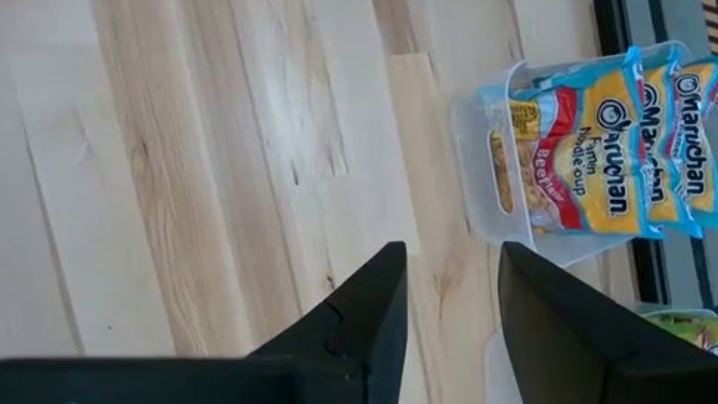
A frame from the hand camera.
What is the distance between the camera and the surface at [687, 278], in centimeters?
Approximately 174.6 cm
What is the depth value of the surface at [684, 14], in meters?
Approximately 1.636 m
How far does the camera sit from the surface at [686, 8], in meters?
Approximately 1.639 m
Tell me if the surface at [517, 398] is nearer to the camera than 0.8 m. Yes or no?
Yes
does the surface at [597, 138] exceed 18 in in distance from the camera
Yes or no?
No
